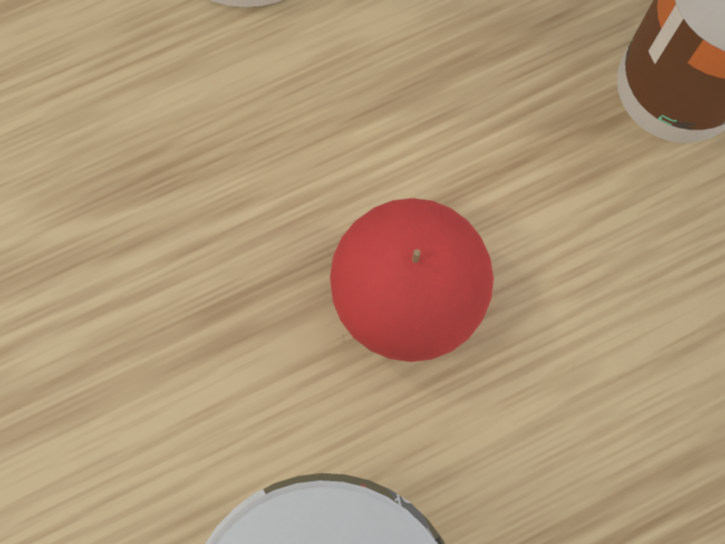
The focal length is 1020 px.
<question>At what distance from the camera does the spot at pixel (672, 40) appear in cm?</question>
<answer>39.7</answer>
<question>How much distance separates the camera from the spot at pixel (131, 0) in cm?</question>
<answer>47.8</answer>
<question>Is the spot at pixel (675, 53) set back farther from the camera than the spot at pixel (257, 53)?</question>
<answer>no</answer>
